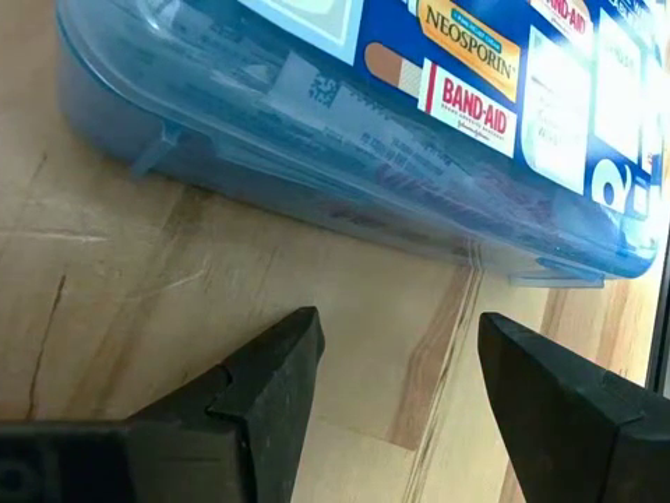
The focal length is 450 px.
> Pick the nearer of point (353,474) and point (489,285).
point (353,474)
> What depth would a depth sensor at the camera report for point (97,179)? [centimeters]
roughly 8.2 cm
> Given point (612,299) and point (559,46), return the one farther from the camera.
point (612,299)
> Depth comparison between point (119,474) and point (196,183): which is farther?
point (196,183)
